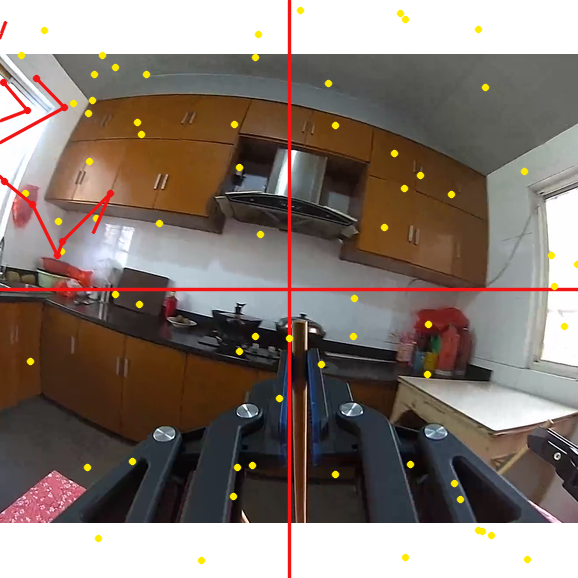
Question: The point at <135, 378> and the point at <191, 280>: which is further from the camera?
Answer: The point at <191, 280>

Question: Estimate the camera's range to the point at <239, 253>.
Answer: 1.84 meters

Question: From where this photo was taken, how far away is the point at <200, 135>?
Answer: 1.50 meters

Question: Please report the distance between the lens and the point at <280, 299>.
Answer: 1.84 meters

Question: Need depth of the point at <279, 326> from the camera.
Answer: 1.52 meters

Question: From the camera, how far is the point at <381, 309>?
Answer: 1.90 meters

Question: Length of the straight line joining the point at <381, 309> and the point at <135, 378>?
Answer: 1.67 meters

